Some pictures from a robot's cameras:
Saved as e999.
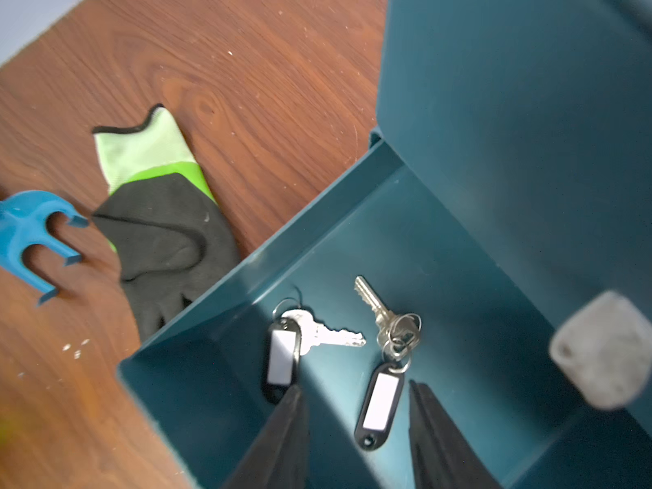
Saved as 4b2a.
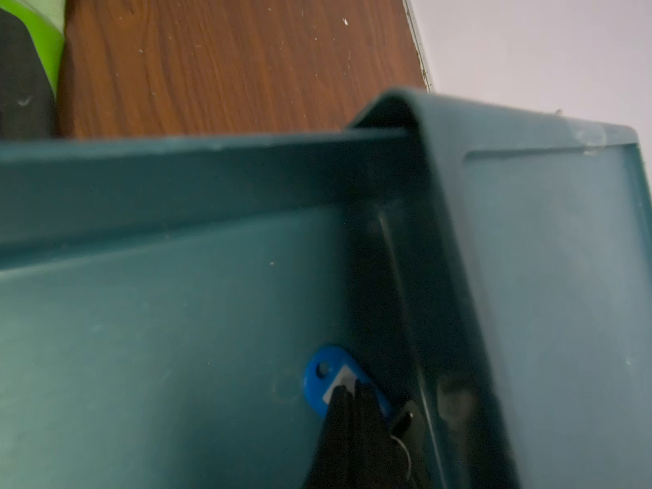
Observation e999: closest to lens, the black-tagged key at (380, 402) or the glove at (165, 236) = the black-tagged key
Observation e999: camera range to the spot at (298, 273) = 195 mm
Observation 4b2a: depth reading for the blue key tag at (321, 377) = 114 mm
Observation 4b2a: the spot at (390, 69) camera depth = 463 mm
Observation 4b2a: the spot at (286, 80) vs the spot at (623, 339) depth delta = 223 mm
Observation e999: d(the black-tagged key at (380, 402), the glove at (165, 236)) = 227 mm
